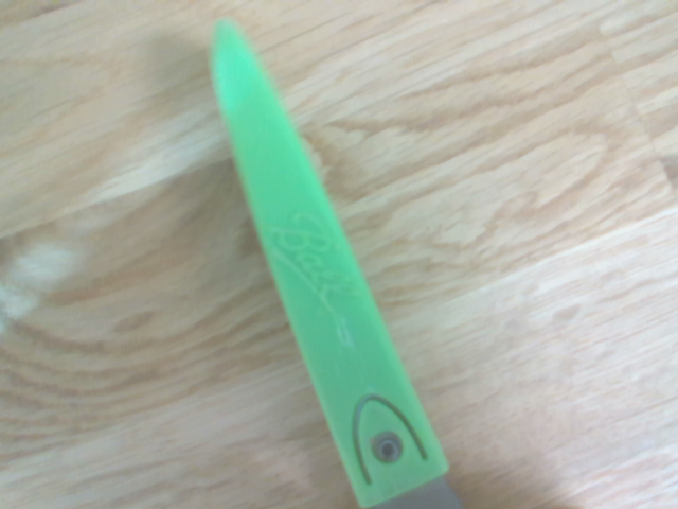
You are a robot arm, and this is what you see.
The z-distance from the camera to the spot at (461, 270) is 0.15 metres.
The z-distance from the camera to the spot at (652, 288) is 0.16 metres.
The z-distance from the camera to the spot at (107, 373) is 0.15 metres.
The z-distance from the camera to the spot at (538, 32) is 0.16 metres.
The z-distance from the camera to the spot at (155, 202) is 0.15 metres.
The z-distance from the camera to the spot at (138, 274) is 0.15 metres.
